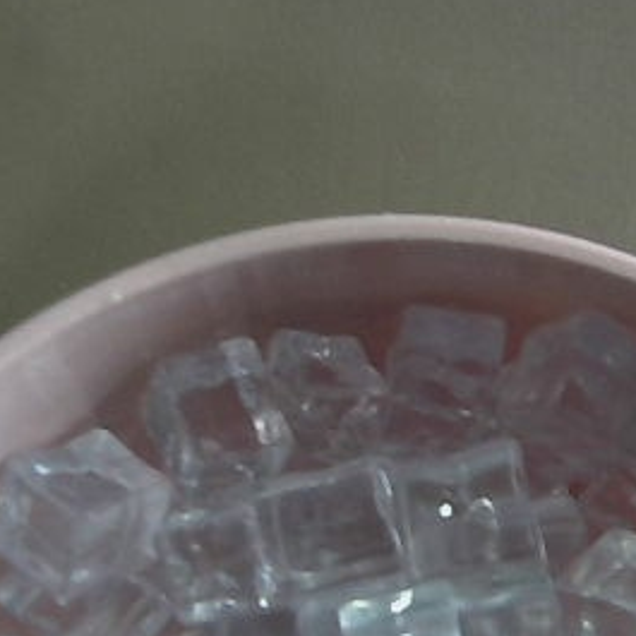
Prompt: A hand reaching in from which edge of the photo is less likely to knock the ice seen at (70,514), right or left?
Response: right

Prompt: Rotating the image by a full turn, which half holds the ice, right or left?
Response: left

